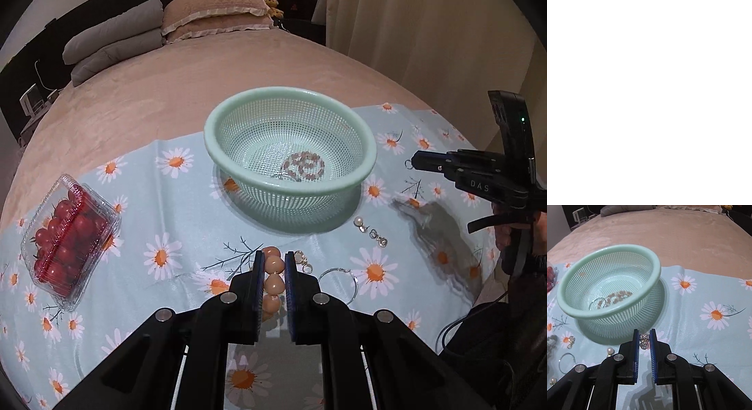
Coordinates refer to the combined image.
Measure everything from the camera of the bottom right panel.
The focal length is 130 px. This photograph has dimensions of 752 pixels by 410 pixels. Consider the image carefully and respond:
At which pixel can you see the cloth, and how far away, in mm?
(724,339), 187 mm

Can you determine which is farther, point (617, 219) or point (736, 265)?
point (617, 219)

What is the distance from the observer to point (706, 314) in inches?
8.68

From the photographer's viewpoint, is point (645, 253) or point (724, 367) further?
point (645, 253)

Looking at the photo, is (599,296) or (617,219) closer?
(599,296)

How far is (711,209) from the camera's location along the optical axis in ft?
2.68

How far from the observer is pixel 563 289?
0.21 meters

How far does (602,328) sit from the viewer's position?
23.3 centimetres

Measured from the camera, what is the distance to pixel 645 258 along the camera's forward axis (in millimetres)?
257

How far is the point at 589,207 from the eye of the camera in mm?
1281

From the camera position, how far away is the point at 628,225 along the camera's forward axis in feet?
2.02

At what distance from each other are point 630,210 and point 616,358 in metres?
1.40

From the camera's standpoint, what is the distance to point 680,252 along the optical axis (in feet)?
1.19

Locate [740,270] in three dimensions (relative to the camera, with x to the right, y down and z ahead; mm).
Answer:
(274, -105, 289)

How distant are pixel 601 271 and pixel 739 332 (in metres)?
0.35

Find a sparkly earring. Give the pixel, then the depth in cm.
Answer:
[644, 341], 21.2 cm

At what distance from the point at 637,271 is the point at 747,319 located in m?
0.28

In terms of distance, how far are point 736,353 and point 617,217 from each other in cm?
120.0

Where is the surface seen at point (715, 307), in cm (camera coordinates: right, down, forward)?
(13.0, 0.1, 22.6)
